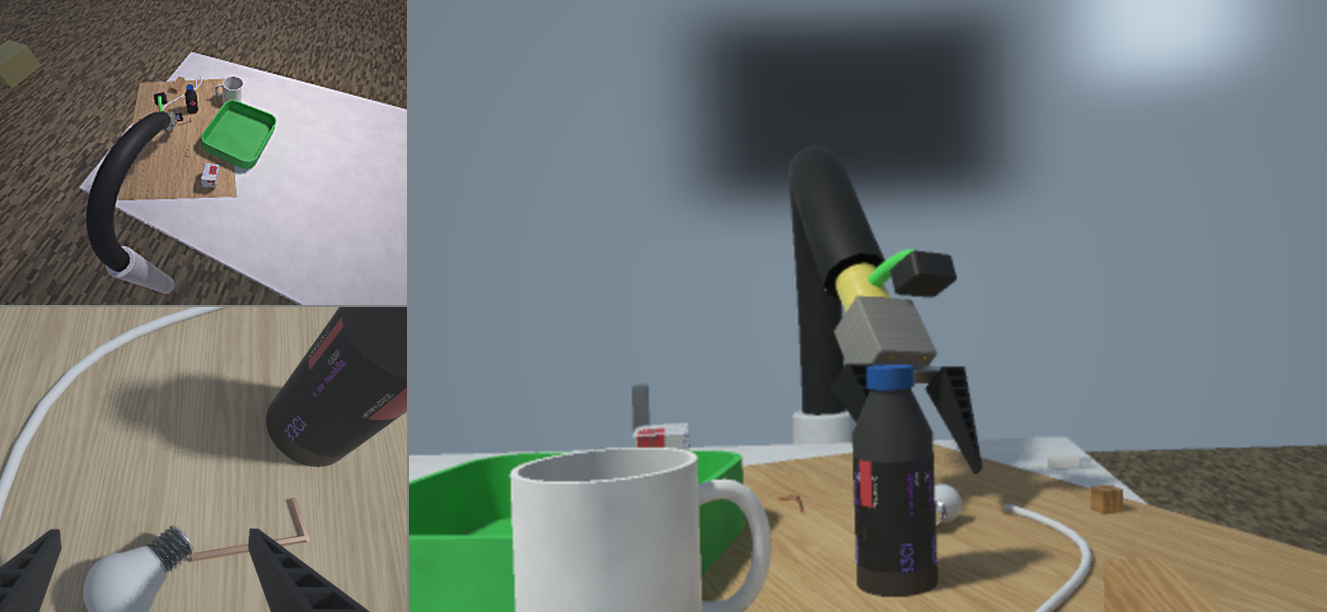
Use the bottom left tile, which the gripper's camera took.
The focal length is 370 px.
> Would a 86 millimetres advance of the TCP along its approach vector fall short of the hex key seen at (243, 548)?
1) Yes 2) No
2) No
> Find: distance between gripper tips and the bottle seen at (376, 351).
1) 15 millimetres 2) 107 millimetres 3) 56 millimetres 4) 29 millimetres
2) 107 millimetres
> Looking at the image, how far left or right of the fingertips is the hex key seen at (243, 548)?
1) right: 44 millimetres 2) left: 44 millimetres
1) right: 44 millimetres
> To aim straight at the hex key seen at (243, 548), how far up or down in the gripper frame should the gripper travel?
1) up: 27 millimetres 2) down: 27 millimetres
2) down: 27 millimetres
